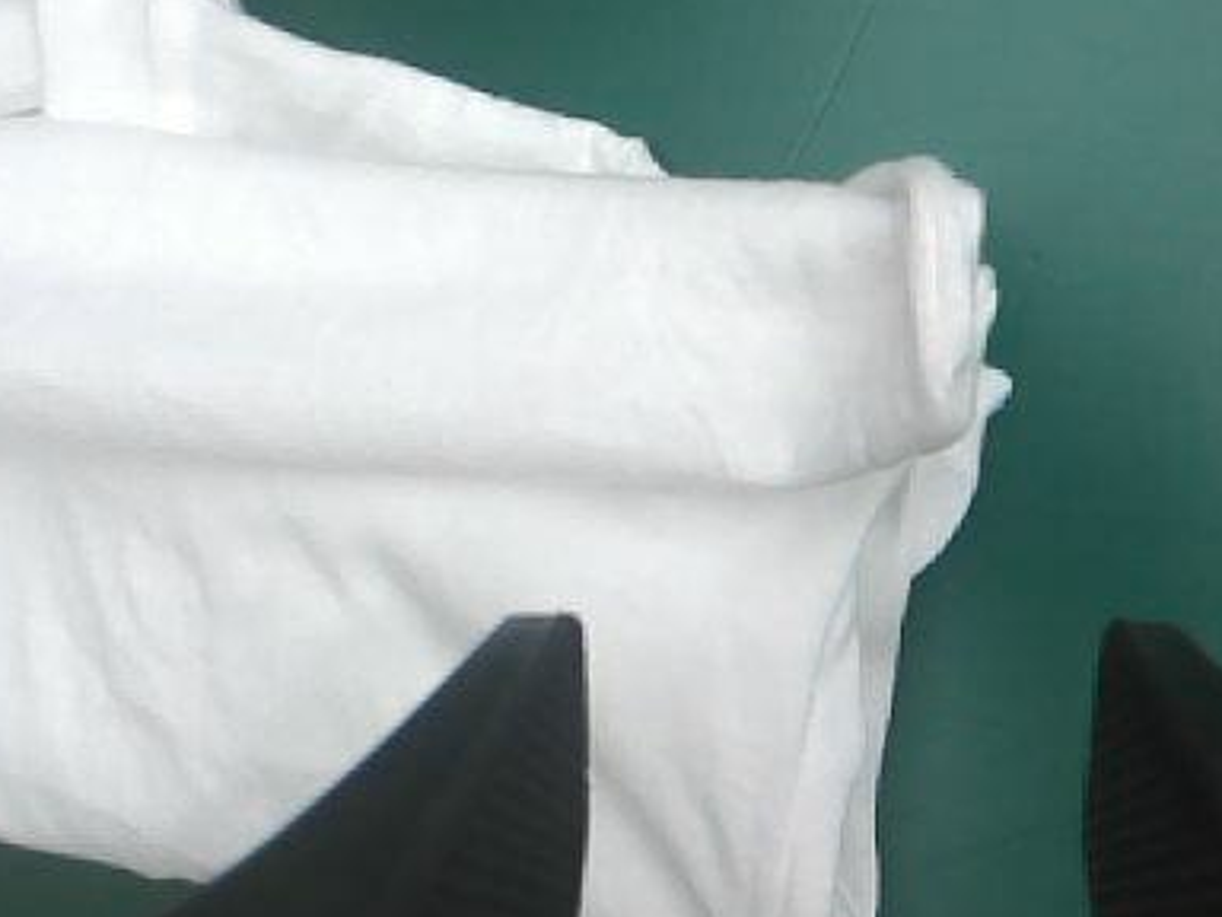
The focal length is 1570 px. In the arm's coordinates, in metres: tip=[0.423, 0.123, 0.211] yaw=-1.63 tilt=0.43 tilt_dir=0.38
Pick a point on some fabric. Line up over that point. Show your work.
Fabric: at (256, 361)
Going straight down, the gripper lands at: (979, 543)
Offset right in the picture ≈ -0.109 m
Offset up in the picture ≈ 0.027 m
Picture right, in the arm's axes = (cos(yaw), sin(yaw)) = (cos(-1.63), sin(-1.63)) = (-0.059, -0.998)
Picture up, in the arm's axes = (-sin(yaw), cos(yaw)) = (0.998, -0.059)
Move = offset right · picture right + offset up · picture up = -0.109 · (-0.059, -0.998) + 0.027 · (0.998, -0.059) = (0.033, 0.107) m
Goal = tip + move = (0.423, 0.123) + (0.033, 0.107) = (0.456, 0.230) m
Length of the move = √(0.033² + 0.107²) = 0.112 m
Already lined up (within 0.02 m)? 0.112 ≥ 0.02, so no
